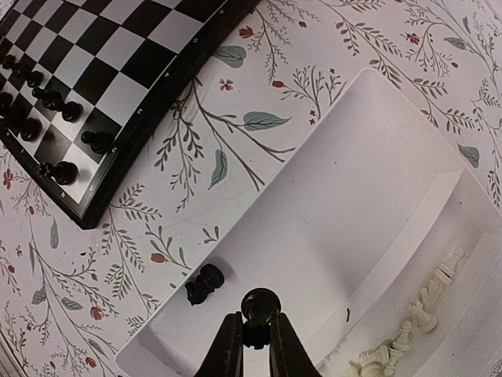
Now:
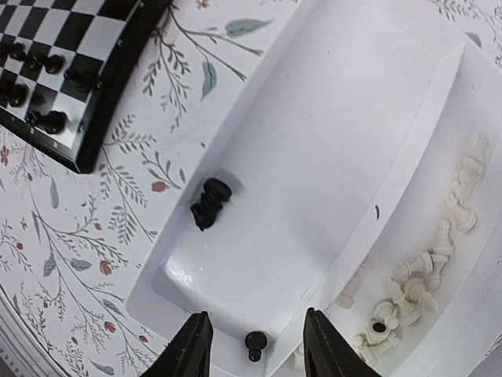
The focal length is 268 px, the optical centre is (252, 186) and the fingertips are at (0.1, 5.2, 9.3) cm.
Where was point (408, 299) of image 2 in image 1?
out of view
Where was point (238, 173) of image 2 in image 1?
[233, 263]
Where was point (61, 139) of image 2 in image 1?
[70, 191]
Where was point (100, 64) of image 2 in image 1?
[118, 128]
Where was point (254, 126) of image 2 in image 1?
[254, 224]
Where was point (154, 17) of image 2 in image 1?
[177, 90]
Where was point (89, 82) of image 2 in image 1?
[105, 145]
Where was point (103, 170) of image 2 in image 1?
[107, 228]
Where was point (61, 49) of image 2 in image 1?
[80, 97]
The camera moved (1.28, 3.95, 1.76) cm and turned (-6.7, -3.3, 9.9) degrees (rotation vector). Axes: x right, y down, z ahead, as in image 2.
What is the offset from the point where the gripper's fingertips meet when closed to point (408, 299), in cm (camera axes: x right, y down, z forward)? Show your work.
Same point in image 1: out of view, so can't triangulate
Estimated depth ≈ 15.5 cm
Right of the camera ≈ 11.0 cm
Down from the camera ≈ 7.9 cm
From the fingertips = (right, down, depth) - fingertips = (11.0, 7.9, 15.5) - (0.1, 5.2, 9.3) = (10.9, 2.7, 6.2) cm
If I closed now, would that point be between the fingertips? no
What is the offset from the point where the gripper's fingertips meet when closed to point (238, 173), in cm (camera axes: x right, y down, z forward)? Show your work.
Same point in image 1: (233, 263)
Lens distortion: small
Without the rotation = (233, 263) rotated by (6.7, 3.3, -9.9) degrees = (259, 231)
Parallax in y = 231 - 173 = 58 px
Pixels from centre = 231 - 186 = 45 px
Depth = (focal length × move down - pixels from centre × move ahead) / parallax = (268 × 3.95 - 45 × 1.76) / 58 = (1058.6 - 79.2) / 58 = 979.4 / 58 = 16.9 cm
Right of the camera = (x - centre x) × depth / focal length = (238 - 252) × 16.9 / 268 = -0.9 cm
Down from the camera = (y - centre y) × depth / focal length = (173 - 186) × 16.9 / 268 = -0.8 cm
From the fingertips = (right, down, depth) - fingertips = (-0.9, -0.8, 16.9) - (0.1, 5.2, 9.3) = (-1.0, -6.0, 7.6) cm
If I closed now, would that point be between the fingertips? no
